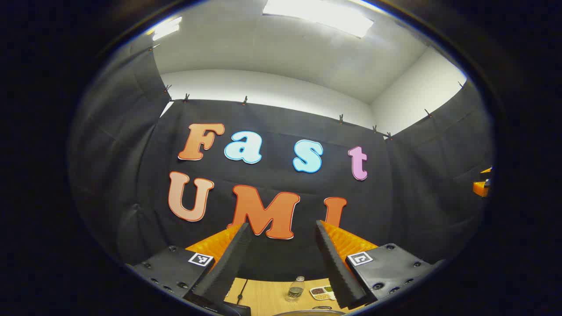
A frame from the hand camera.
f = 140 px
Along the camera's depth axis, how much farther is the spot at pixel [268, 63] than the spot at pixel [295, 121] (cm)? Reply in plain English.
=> The spot at pixel [268, 63] sits deeper in the scene than the spot at pixel [295, 121], by 104.7 centimeters.
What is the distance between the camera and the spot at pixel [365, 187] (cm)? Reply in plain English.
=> In camera coordinates, the spot at pixel [365, 187] has a depth of 66.1 centimeters.
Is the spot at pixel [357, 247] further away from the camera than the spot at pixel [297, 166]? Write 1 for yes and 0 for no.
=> 0
